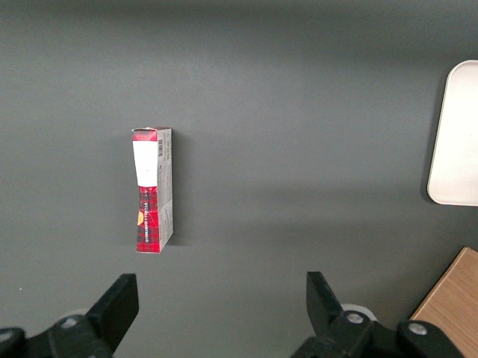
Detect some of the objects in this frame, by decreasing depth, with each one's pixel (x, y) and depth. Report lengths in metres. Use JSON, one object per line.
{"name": "brown wooden board", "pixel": [452, 304], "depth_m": 0.552}
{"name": "white plastic tray", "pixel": [453, 177], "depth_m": 0.546}
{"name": "red and white box", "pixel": [151, 146], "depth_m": 0.432}

